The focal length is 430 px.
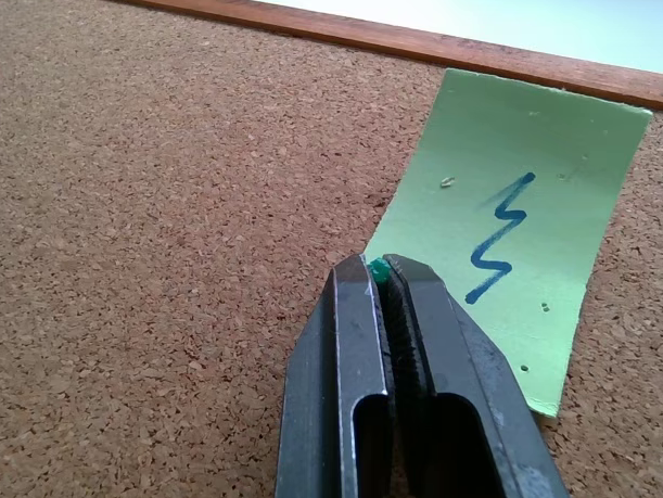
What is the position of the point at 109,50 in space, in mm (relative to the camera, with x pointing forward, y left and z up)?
(177, 94, 84)

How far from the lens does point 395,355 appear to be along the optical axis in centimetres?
7.3

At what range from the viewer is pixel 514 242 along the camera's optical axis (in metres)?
0.106

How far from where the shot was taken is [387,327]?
0.083 m

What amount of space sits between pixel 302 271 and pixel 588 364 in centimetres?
6.7

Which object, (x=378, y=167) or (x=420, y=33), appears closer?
(x=378, y=167)

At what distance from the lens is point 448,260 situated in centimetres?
10.6

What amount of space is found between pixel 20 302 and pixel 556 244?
13.4 cm

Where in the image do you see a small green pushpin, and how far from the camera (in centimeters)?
(379,271), 9.5 centimeters

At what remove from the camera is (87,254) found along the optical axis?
0.113m

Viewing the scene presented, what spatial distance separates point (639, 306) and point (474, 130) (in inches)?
2.29

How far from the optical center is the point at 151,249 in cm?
11.3

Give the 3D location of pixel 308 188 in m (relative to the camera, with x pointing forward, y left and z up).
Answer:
(0.124, 0.007, 0.018)

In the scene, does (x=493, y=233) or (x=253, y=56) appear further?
(x=253, y=56)

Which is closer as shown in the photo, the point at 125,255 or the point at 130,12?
the point at 125,255

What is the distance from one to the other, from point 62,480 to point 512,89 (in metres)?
0.136

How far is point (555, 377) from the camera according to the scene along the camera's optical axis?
88 millimetres

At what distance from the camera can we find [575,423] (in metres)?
0.084
